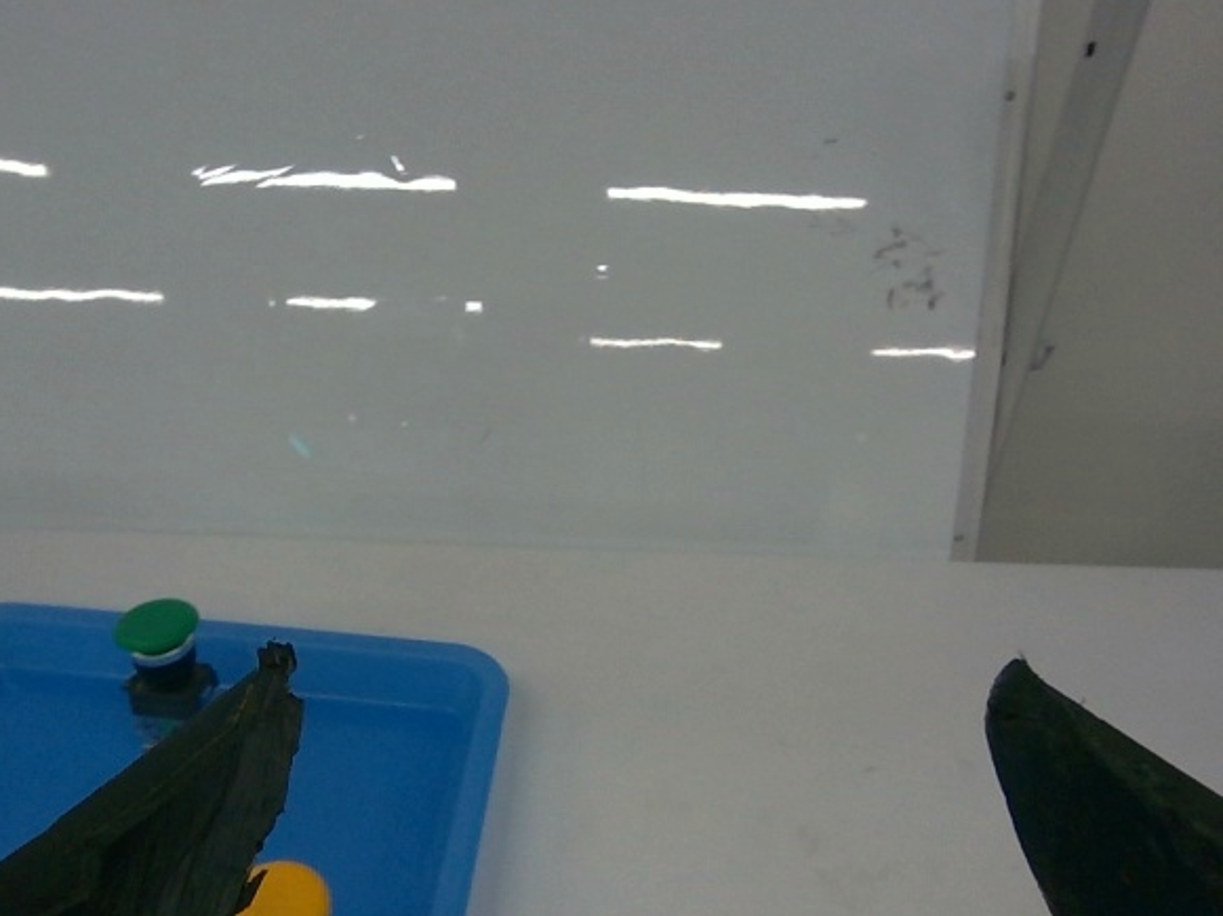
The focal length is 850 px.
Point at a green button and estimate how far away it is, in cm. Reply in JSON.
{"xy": [158, 626], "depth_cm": 40.5}
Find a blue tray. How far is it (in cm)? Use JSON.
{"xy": [5, 721], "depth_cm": 45.0}
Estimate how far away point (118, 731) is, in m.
0.446
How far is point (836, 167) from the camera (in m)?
0.581
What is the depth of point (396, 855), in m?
0.389
